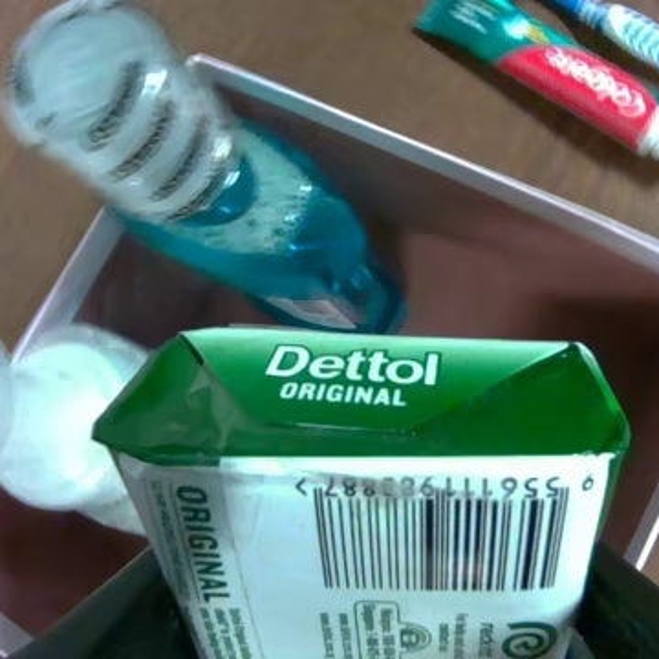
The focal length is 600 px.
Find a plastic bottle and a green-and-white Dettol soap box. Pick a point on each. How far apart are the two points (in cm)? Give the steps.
Plastic bottle: pixel (220, 194), depth ≈ 13.0 cm
Green-and-white Dettol soap box: pixel (370, 475), depth ≈ 5.5 cm
Difference across the image ≈ 5.5 cm
Depth difference = 13.0 - 5.5 = 7.5 cm
Straight-line distance = sqrt(difference across the image^2 + depth difference^2) = sqrt(5.5^2 + 7.5^2) = 9.3 cm
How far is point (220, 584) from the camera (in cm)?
6.4
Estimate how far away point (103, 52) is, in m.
0.102
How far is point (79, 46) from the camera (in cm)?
10.3
